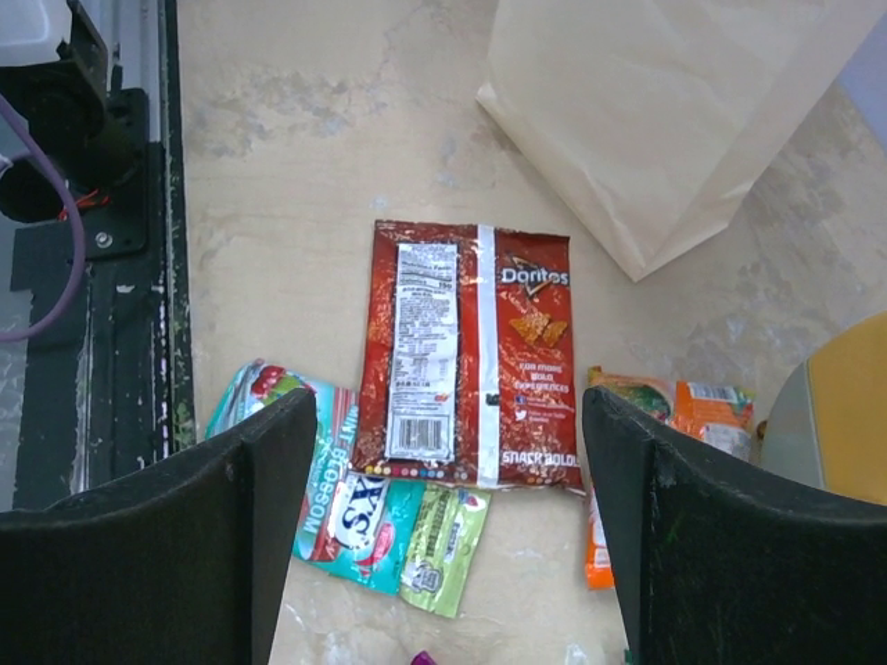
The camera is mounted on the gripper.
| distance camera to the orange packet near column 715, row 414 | 0.409 m |
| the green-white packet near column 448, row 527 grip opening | 0.045 m |
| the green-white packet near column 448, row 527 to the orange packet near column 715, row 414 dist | 0.218 m |
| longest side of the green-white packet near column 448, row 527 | 0.086 m |
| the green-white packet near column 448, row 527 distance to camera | 0.396 m |
